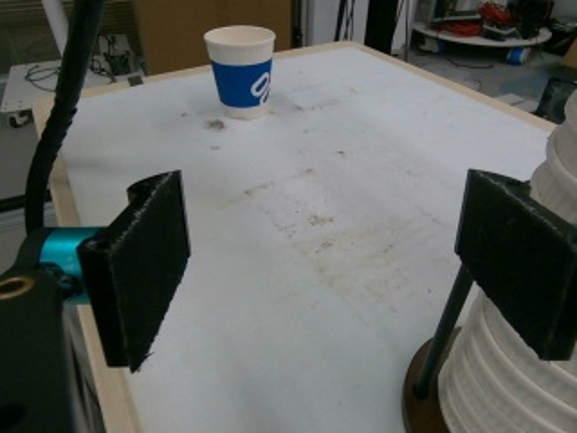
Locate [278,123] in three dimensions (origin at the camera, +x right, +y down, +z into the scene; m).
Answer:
(-0.012, -0.112, 0.474)

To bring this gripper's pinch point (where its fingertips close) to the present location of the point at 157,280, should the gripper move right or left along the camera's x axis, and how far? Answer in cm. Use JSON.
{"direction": "left", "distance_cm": 4.0}

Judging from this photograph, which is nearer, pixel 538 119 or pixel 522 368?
pixel 522 368

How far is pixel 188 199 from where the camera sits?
0.357m

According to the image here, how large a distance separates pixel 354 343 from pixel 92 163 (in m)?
0.322

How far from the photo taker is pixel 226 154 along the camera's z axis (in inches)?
16.49

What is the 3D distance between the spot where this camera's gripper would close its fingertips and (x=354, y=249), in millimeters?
201

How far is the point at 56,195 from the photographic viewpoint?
36.4cm

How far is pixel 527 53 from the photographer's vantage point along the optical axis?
2816 mm

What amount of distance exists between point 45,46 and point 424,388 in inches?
118.02

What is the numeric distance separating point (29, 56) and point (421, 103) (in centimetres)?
277.7

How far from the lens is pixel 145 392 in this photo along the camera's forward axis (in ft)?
0.721

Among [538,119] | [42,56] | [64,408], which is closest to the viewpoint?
[64,408]

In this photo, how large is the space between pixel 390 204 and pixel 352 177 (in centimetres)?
5.2

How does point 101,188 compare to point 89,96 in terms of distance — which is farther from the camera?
point 89,96

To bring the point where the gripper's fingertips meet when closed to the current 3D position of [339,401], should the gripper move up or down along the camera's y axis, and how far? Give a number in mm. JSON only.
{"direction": "down", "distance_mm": 96}

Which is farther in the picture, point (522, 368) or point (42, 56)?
point (42, 56)

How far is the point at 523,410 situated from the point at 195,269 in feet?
0.713

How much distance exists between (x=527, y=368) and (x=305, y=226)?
0.209m

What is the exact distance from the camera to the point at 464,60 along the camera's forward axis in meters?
2.809

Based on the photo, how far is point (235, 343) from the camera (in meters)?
0.243

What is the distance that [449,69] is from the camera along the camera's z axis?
8.715 ft

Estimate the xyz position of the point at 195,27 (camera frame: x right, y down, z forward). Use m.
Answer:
(-0.433, -0.881, 1.825)

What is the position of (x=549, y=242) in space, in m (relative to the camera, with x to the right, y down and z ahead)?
(0.050, 0.005, 0.075)

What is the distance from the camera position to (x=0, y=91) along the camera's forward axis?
2.366 m

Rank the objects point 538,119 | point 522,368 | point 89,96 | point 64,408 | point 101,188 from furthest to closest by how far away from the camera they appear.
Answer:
1. point 89,96
2. point 538,119
3. point 101,188
4. point 522,368
5. point 64,408

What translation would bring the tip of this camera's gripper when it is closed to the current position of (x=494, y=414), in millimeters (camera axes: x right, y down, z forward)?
(74, 74, 45)
